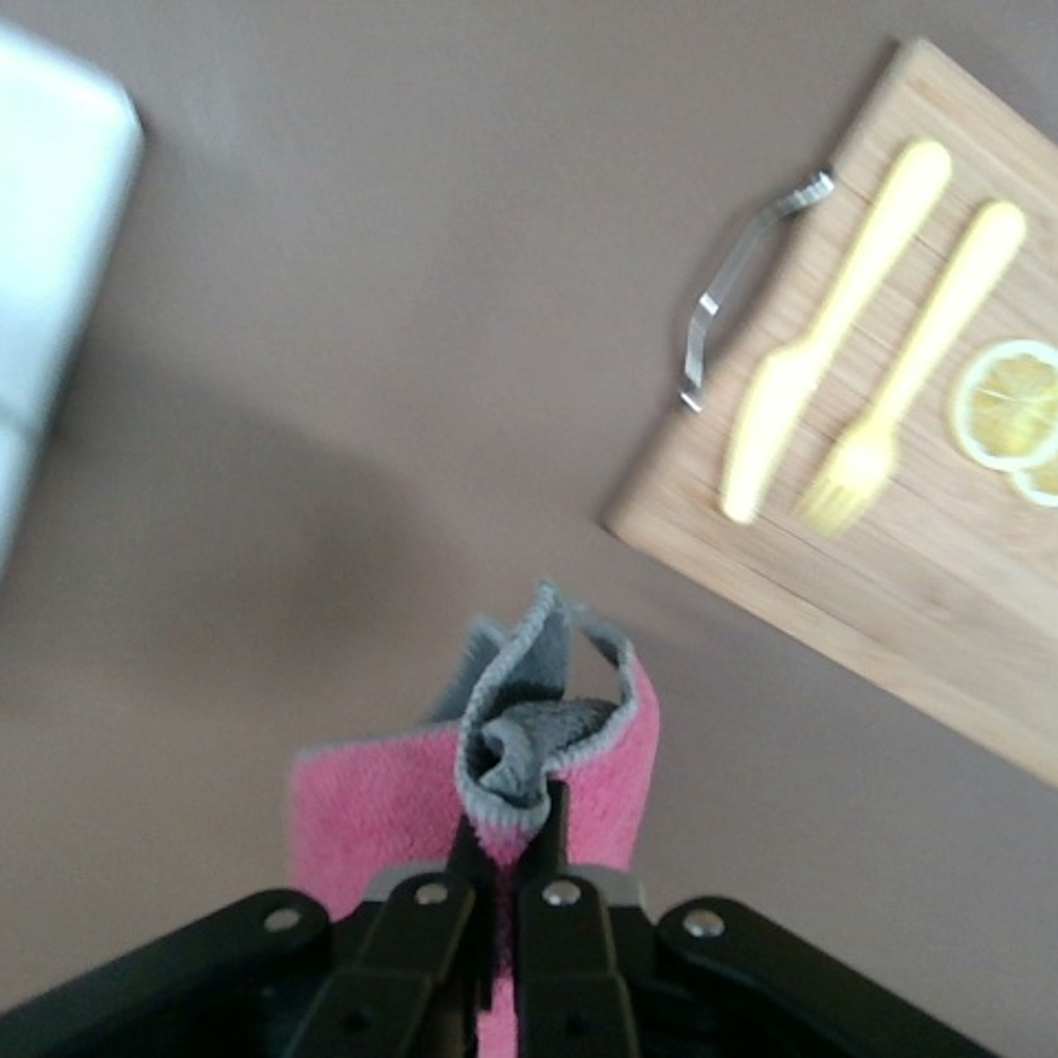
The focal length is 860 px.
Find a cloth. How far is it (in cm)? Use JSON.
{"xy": [375, 803], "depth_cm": 17.7}
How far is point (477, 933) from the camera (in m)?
0.122
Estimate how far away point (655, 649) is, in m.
0.405
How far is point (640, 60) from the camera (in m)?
0.341
